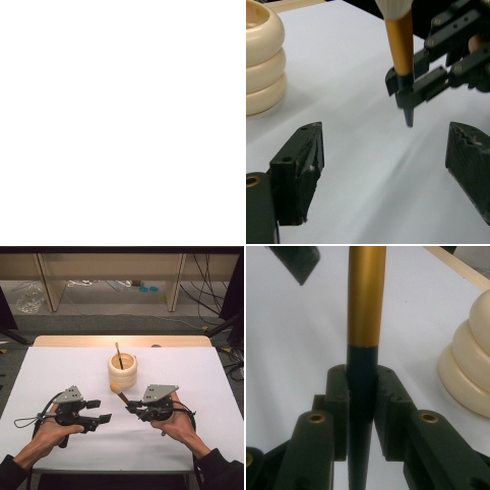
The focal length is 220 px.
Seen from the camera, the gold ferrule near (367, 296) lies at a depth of 7.5 centimeters.
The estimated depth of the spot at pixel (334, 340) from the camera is 27.1 centimeters.
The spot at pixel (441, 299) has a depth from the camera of 38.2 centimeters.
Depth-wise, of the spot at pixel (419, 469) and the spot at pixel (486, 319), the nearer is the spot at pixel (419, 469).
